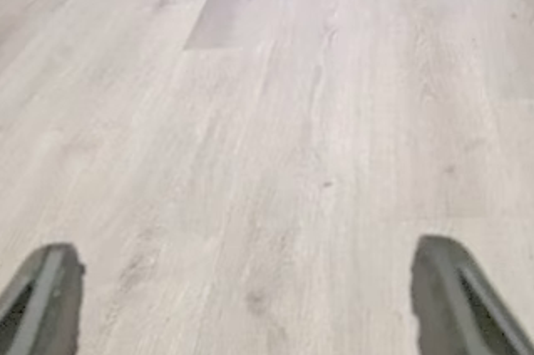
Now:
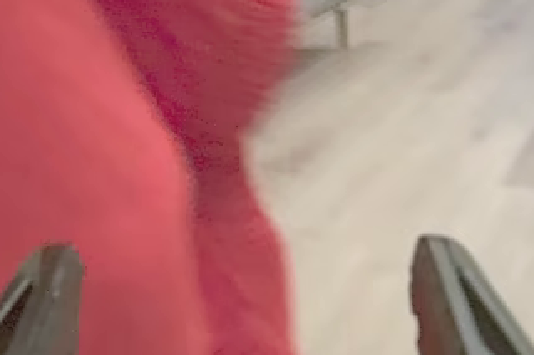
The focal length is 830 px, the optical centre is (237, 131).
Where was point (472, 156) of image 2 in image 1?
[159, 25]
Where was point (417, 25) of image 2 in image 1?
out of view
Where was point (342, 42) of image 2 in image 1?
out of view
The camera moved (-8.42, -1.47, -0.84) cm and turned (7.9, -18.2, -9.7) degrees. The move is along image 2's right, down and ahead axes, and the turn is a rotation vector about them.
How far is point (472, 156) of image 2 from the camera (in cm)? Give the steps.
Same point in image 1: (159, 25)
Lens distortion: small
Corrected for the turn = (159, 25) rotated by (-7.9, 18.2, 9.7) degrees = (434, 150)
Disparity in x = 434 - 472 = -38 px
Pixels from centre = 434 - 237 = 197 px
Depth = (focal length · move right - pixels from centre · move ahead) / disparity = (830 · (-8.42) - 197 · (-0.84)) / (-38) = (-6988.6 - (-165.48)) / (-38) = -6823.12 / (-38) = 179.6 cm
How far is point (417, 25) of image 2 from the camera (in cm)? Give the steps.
Same point in image 1: out of view, so can't triangulate
Depth ≈ 306.9 cm
